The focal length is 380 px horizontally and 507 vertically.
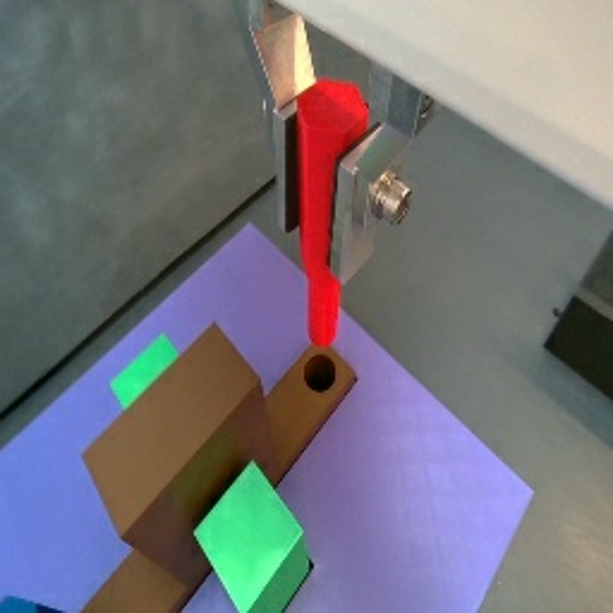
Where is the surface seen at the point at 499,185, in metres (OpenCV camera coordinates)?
(0.204, -0.095, 0.380)

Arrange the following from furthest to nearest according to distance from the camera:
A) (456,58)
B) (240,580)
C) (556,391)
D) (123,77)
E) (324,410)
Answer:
1. (123,77)
2. (556,391)
3. (324,410)
4. (240,580)
5. (456,58)

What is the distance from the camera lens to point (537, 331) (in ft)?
0.976

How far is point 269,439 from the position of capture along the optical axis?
0.169 m

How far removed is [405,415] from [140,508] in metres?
0.147

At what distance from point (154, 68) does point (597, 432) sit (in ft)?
1.370

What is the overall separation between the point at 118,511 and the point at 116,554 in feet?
0.296

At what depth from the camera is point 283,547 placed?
13.6cm

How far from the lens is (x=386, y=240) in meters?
0.355

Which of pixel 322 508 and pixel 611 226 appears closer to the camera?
pixel 322 508

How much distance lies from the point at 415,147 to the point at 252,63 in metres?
0.337

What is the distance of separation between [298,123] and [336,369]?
0.120 meters

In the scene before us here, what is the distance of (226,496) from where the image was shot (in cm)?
14.5

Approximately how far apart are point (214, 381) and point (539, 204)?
1.187 ft

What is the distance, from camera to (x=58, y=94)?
30.6cm

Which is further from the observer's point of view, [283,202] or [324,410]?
[324,410]

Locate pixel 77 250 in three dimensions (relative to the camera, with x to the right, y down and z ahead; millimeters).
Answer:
(-187, -37, 314)

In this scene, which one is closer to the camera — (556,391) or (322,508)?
(322,508)

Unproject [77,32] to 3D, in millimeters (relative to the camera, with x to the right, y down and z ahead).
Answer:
(-186, -174, 312)

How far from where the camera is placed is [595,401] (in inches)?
10.54

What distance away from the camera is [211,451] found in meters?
0.137

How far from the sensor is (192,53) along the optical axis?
0.356 m

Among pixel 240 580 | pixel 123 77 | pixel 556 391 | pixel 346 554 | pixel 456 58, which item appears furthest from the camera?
pixel 123 77
